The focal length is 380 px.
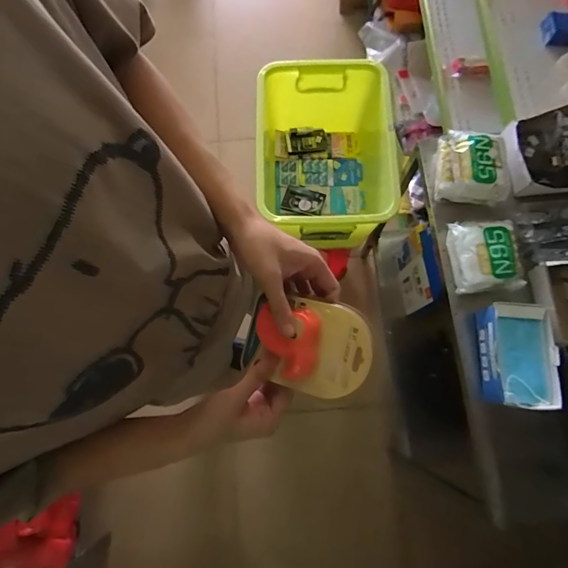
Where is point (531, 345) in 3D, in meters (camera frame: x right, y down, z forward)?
(0.460, 0.116, 0.708)

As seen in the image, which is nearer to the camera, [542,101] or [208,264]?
[208,264]

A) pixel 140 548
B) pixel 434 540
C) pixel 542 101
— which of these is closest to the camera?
pixel 542 101

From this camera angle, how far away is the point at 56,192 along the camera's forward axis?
0.750 feet

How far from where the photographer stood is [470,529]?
1285mm

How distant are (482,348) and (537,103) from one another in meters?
0.650

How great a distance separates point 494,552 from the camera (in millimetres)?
1241

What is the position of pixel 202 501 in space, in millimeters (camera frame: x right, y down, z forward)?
(-312, 824, 1421)

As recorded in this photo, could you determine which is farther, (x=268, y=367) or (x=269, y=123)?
(x=269, y=123)

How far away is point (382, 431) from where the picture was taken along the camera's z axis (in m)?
1.417

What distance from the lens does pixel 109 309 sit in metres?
0.309

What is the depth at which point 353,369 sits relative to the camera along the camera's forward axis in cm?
40.7

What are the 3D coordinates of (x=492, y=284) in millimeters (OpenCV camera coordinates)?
(405, 1, 742)

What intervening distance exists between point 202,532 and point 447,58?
1.920 m

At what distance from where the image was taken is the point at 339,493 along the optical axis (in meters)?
1.383

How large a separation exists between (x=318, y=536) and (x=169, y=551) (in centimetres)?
55.8

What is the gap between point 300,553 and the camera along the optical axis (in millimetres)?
1317

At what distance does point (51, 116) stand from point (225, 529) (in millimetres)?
1531

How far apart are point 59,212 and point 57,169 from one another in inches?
1.01

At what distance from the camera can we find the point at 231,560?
1.341 meters

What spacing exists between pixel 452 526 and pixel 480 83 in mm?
1505

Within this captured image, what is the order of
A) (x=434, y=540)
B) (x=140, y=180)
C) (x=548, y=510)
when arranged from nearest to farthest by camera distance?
(x=140, y=180) → (x=548, y=510) → (x=434, y=540)

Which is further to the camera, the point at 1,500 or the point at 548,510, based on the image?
the point at 548,510
